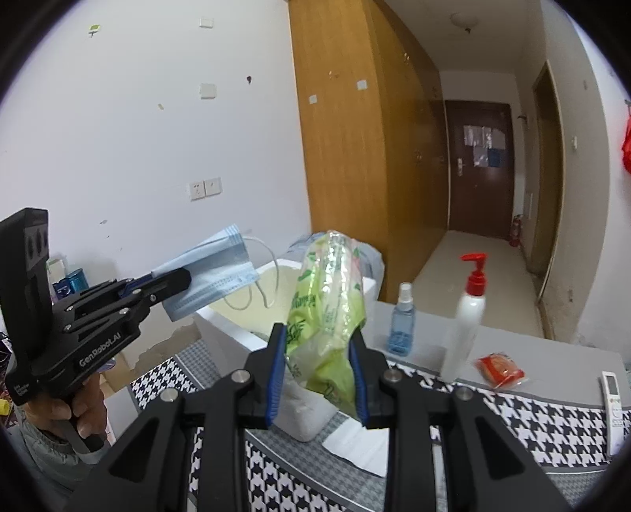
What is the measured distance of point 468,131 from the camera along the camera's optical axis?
262.4 cm

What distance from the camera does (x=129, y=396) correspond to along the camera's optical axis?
0.29m

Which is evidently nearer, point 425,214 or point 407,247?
point 407,247

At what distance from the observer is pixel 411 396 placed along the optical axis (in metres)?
0.06

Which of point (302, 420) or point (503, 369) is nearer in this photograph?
point (302, 420)

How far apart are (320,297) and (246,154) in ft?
4.31

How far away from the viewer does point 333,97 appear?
126.4 cm

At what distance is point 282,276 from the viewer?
0.38 metres

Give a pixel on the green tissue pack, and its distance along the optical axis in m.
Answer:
(325,315), 0.104 m

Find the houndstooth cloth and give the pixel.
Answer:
(513, 418)

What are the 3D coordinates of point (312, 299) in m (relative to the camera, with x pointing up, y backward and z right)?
(-0.020, -0.113, -0.001)

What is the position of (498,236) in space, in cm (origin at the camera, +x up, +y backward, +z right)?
(33.3, -285.2, 272.5)

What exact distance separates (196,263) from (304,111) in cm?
158.7

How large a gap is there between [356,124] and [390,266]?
3.006 ft

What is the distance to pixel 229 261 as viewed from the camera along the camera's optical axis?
0.638ft

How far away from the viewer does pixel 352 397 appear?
8.8 centimetres

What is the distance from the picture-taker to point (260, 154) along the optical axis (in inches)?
51.04

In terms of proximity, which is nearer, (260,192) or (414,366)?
(414,366)

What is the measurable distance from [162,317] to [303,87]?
1.63 metres
